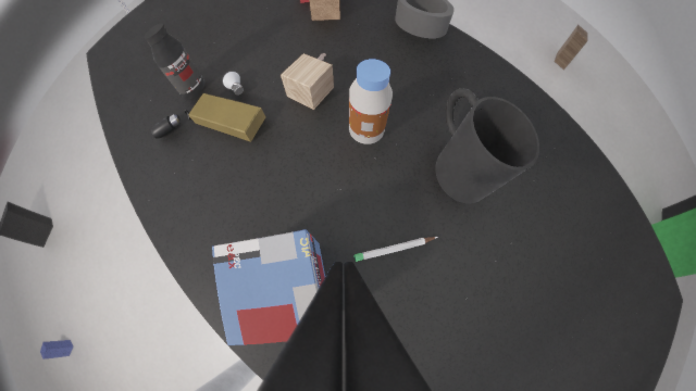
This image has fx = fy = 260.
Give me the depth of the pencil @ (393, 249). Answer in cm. 25.3 cm.
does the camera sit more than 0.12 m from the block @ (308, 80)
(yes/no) Yes.
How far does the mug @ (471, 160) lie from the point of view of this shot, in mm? 205 mm.
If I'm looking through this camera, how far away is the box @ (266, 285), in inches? 6.6 in.
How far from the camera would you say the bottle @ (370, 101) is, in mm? 224 mm.
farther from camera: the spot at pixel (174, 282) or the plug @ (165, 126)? The spot at pixel (174, 282).
